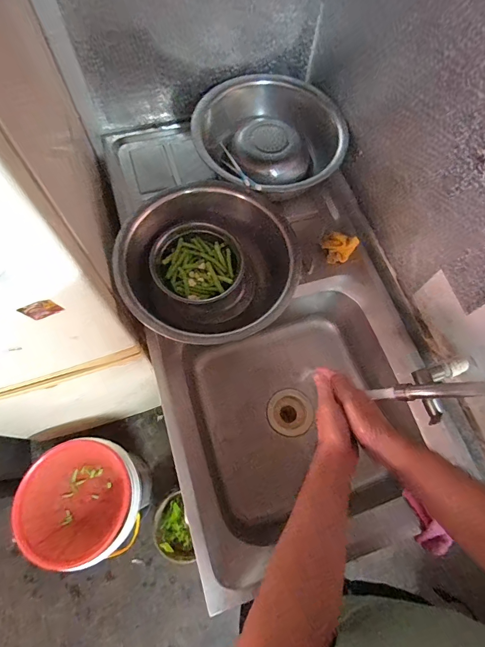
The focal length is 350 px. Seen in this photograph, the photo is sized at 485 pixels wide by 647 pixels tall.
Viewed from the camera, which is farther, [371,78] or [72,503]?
[72,503]

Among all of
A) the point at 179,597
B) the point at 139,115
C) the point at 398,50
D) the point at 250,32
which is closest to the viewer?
the point at 398,50

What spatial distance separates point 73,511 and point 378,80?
132.5 cm

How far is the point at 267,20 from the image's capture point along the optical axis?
776mm

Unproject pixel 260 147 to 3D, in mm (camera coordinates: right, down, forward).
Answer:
(40, -403, 801)

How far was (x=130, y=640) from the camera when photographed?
115.3 centimetres

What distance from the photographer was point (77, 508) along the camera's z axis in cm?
104.3

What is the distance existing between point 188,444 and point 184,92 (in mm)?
819

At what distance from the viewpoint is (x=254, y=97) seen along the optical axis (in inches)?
31.64

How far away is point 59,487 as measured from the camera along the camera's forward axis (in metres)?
1.040

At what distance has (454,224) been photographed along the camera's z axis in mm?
571

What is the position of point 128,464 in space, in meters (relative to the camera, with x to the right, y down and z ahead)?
(-0.332, 0.411, 1.012)

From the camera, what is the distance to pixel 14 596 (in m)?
1.147

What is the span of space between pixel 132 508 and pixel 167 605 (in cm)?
50.8

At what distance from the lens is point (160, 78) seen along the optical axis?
31.78 inches

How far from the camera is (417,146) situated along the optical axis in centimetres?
60.3

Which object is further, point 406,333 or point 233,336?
point 406,333

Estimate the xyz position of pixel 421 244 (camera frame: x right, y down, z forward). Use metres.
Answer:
(0.339, -0.149, 0.658)

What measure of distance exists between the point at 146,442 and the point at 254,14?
136.4 centimetres

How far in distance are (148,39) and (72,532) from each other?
1271mm

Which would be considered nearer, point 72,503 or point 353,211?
point 353,211

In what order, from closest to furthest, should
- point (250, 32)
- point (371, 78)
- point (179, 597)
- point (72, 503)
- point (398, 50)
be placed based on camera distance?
point (398, 50)
point (371, 78)
point (250, 32)
point (72, 503)
point (179, 597)

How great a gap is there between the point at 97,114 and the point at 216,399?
29.69 inches
